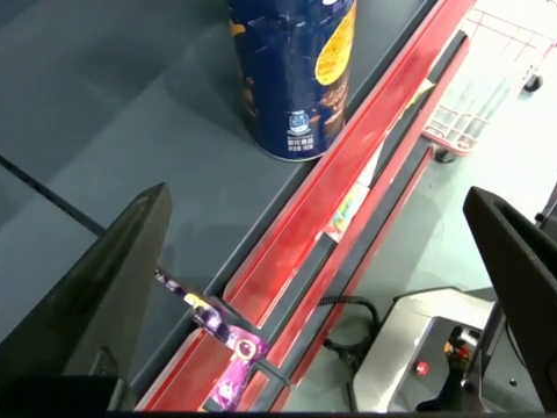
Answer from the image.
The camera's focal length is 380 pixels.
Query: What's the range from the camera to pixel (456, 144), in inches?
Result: Approx. 50.1 in
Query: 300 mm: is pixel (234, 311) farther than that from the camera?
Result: No
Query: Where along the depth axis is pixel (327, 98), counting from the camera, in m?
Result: Approx. 0.219 m
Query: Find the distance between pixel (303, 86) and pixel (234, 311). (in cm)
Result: Approx. 13.3 cm
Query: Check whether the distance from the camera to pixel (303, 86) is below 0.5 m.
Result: Yes
